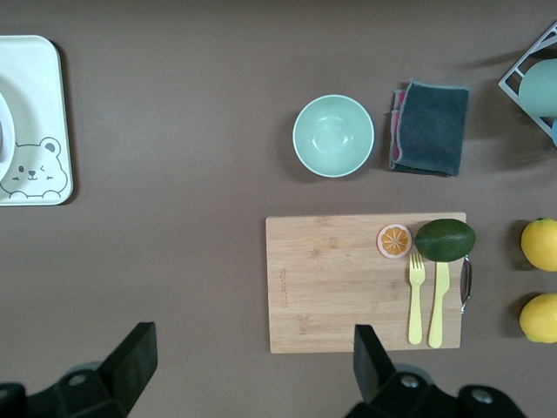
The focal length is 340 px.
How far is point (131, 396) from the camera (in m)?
0.12
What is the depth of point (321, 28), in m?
0.53
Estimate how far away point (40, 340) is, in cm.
59.8
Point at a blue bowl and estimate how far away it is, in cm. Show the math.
Location: (333, 126)
Opposite edges: (333, 95), (333, 177)
Apparent span = 177 - 95 = 82 px
Actual span ≈ 12.1 cm
Distance = focal length · actual span / apparent span = 340 · 12.1 / 82 = 50.2 cm
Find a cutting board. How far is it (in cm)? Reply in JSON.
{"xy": [332, 280], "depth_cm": 56.6}
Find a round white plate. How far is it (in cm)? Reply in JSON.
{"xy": [6, 122], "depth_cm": 53.9}
